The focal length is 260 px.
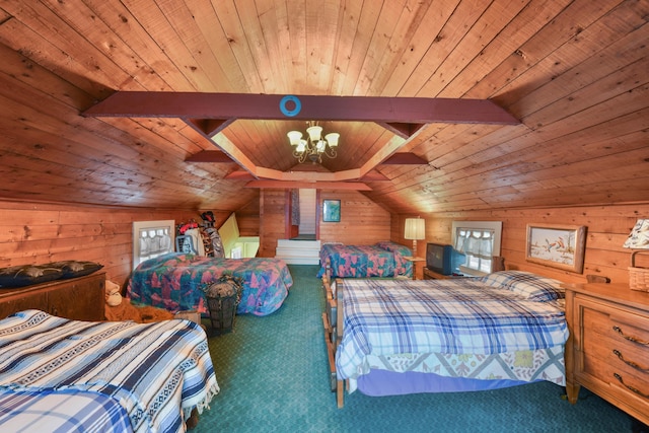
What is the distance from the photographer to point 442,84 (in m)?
1.72

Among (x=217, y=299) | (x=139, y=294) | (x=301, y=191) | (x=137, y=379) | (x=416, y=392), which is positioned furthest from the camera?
(x=301, y=191)

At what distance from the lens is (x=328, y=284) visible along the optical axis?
2.73 metres

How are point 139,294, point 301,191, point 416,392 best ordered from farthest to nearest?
point 301,191 → point 139,294 → point 416,392

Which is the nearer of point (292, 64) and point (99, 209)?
point (292, 64)

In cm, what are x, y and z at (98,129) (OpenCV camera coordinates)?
(-161, -62, 184)

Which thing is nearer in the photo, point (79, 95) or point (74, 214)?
point (79, 95)

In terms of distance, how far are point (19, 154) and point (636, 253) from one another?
423 centimetres

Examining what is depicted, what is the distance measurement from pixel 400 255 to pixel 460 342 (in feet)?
10.7

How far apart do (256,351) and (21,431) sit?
190 centimetres

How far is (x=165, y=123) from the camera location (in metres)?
2.14

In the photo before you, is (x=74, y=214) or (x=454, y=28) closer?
(x=454, y=28)

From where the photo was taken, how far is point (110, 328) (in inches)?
55.8

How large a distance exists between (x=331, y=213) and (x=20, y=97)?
6027 mm

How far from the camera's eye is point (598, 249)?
6.74 ft

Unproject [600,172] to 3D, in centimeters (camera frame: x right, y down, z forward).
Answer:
(189, -30, 175)

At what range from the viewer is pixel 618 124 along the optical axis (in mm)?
1383

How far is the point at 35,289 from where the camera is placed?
5.68ft

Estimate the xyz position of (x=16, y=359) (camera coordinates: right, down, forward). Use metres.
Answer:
(-1.25, 0.58, 1.04)

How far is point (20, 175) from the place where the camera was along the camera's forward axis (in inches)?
73.6

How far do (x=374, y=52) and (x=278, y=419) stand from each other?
2577 mm

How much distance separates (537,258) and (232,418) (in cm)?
304

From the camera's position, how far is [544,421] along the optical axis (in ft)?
5.47
